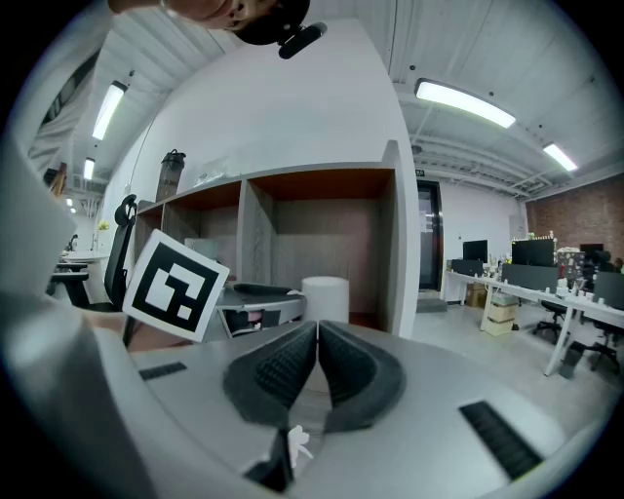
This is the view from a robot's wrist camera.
the spot at pixel (x=448, y=217) depth estimate (millimeters): 2442
Euclidean distance the spot at pixel (x=373, y=302) to the spot at pixel (x=278, y=183) (millimeters): 318
Euclidean distance the spot at pixel (x=414, y=312) to the spot at pixel (x=349, y=211) (millimeters): 280
the spot at pixel (x=231, y=168) → the spot at pixel (x=402, y=212) length (millimeters): 316
the spot at pixel (x=349, y=211) depth value (millimeters): 321
farther of the spot at pixel (x=231, y=168) and the spot at pixel (x=402, y=212): spot at pixel (x=231, y=168)
sensor-to-spot at pixel (x=278, y=183) distance (millimeters): 253
the spot at pixel (x=373, y=302) depth value (millimeters): 308
